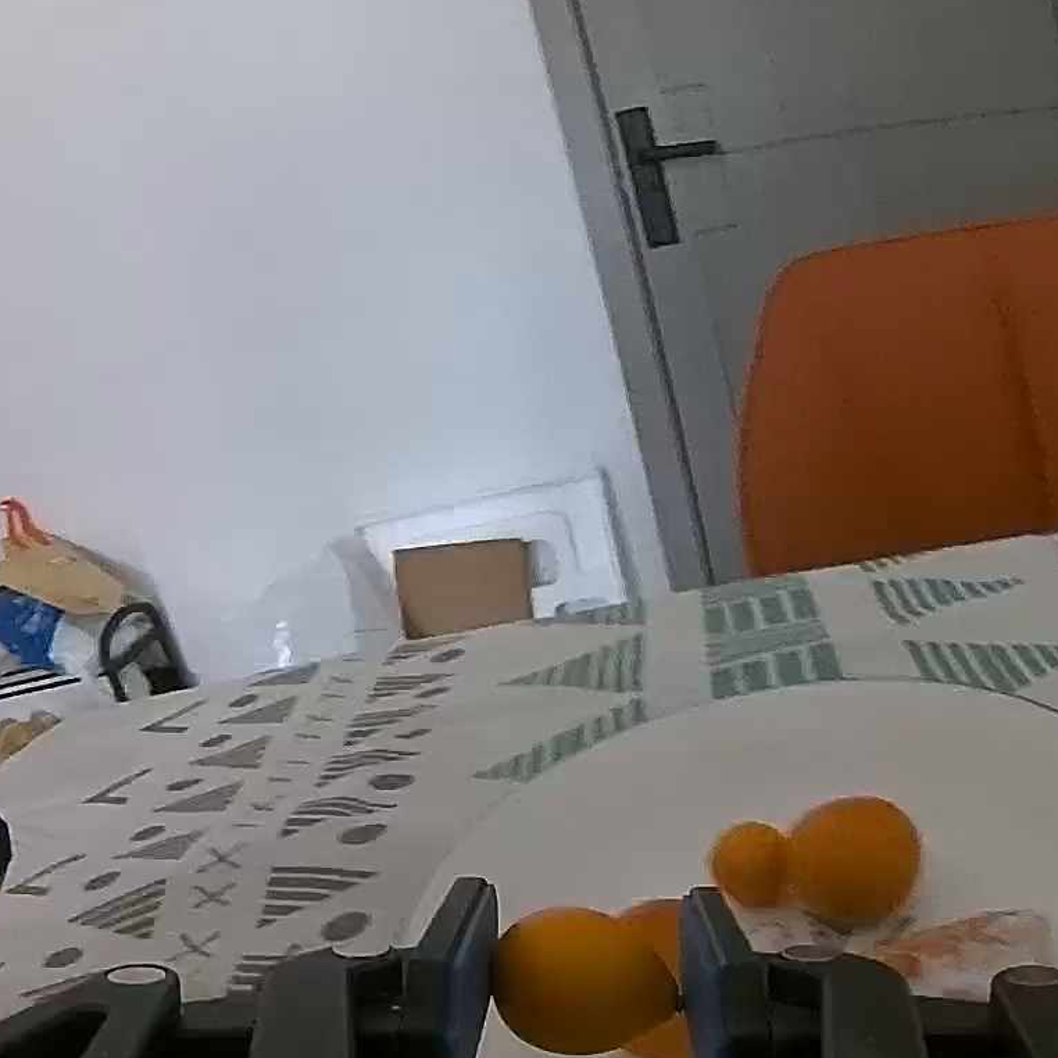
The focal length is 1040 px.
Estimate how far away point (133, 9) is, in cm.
151.0
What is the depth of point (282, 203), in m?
1.649
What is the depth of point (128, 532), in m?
1.932
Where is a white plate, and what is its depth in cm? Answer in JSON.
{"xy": [1032, 815], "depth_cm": 27.6}
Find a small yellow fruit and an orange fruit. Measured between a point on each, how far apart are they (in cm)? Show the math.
Small yellow fruit: at (754, 853), depth: about 29.6 cm
Orange fruit: at (854, 853), depth: about 26.9 cm
Offset across the image: about 2.3 cm
Depth offset = 29.6 - 26.9 = 2.7 cm
Distance = sqrt(offset across the image^2 + depth offset^2) = sqrt(2.3^2 + 2.7^2) = 3.5 cm
